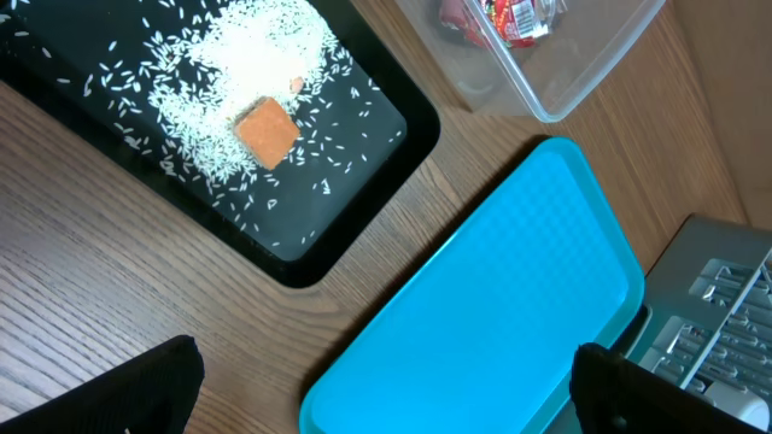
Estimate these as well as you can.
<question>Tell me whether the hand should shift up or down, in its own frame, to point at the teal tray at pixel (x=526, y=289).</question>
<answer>down</answer>
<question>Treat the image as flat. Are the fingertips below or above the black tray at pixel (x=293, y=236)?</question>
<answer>below</answer>
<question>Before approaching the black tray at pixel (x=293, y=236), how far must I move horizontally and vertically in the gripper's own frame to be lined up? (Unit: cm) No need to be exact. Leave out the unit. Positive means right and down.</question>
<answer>[-8, 9]</answer>
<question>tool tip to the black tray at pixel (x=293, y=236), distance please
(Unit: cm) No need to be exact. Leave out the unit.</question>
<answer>25</answer>
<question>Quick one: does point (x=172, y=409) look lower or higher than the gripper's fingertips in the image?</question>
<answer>lower</answer>
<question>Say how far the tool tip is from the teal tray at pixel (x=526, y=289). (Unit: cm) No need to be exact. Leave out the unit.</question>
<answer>40</answer>
